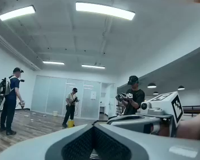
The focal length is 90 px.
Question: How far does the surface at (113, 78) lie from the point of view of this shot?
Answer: 5.71 metres

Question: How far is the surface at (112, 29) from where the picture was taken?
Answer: 3.05 metres

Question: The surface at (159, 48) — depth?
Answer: 2.25 metres

